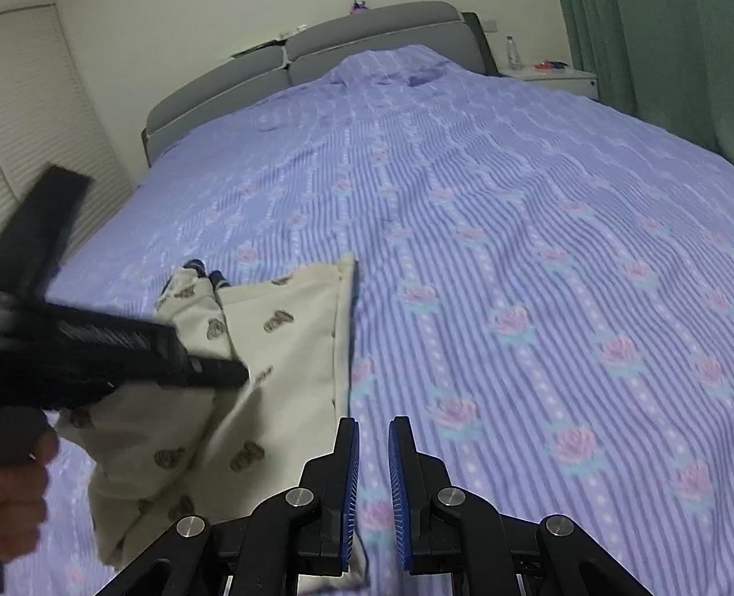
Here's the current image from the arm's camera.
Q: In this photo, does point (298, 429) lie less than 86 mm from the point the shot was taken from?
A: No
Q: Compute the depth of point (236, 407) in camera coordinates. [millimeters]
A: 188 mm
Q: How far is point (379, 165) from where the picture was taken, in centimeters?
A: 43.3 cm
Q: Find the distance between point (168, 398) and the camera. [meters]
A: 0.147 m
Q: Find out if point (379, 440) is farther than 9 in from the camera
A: No
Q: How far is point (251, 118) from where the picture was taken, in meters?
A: 1.238 m
